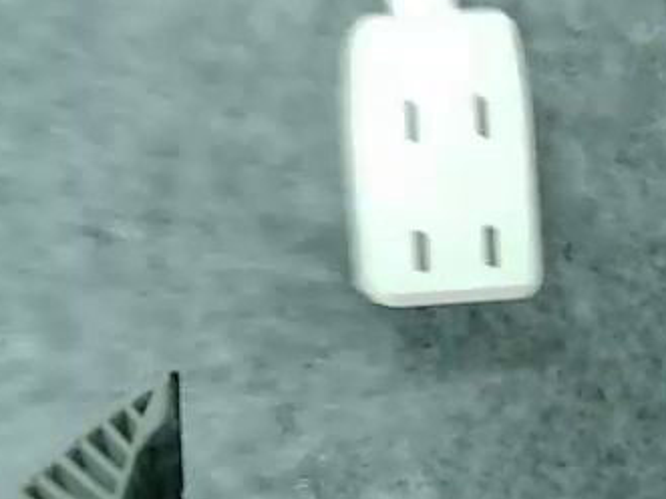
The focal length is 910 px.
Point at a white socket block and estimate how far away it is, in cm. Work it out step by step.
Pixel: (441, 161)
Edges: (345, 144), (532, 133)
Apparent size = √((532 − 345)² + (144 − 133)²) = 187 px
Physical size ≈ 3.2 cm
Distance = focal length × physical size / apparent size = 910 × 3.2 / 187 = 15.6 cm
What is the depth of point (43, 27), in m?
0.173
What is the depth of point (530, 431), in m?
0.176
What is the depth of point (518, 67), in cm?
15.4
